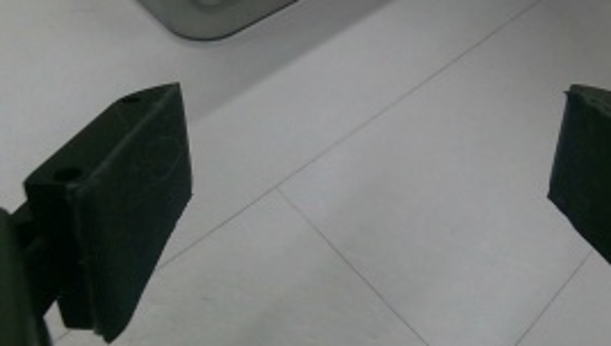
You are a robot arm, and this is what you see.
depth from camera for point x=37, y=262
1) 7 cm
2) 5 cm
1) 7 cm
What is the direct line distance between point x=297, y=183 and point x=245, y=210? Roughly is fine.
2 cm.
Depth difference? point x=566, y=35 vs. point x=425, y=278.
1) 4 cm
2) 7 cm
2) 7 cm
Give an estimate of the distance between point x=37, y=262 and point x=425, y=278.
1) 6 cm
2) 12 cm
2) 12 cm
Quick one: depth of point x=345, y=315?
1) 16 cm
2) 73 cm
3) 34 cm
1) 16 cm
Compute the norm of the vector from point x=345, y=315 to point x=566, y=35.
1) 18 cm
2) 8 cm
1) 18 cm
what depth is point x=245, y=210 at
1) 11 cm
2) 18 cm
2) 18 cm
